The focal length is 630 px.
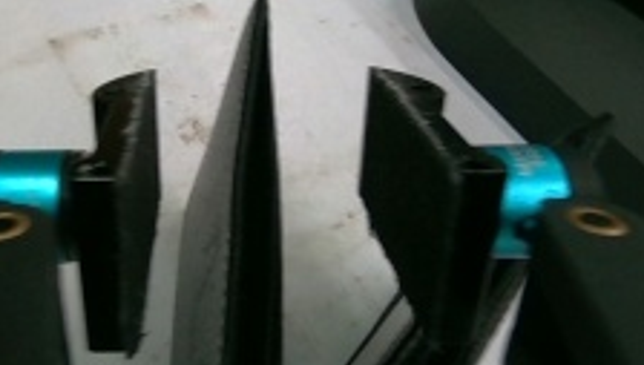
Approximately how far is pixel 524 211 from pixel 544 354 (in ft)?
0.069

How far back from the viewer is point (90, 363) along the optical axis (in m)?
0.173

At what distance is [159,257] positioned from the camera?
0.200 metres

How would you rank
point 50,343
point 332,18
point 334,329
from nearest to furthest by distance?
point 50,343 → point 334,329 → point 332,18

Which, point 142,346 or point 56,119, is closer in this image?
point 142,346

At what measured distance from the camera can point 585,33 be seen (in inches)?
13.57

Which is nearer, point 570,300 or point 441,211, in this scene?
point 570,300

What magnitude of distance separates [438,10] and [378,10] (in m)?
0.030

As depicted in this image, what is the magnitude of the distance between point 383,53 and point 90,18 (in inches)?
5.24

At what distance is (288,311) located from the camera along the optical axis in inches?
7.91

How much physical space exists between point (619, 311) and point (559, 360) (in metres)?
0.011

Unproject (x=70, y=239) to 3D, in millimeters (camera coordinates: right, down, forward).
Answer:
(-35, 8, 83)

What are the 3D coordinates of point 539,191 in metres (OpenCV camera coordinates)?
(0.029, 0.001, 0.091)

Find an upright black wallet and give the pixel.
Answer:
[237, 245]

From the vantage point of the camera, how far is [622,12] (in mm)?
366

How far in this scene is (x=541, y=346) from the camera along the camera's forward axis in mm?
78

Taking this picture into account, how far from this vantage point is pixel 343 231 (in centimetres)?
22.6

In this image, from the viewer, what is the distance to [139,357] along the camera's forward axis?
0.178 metres
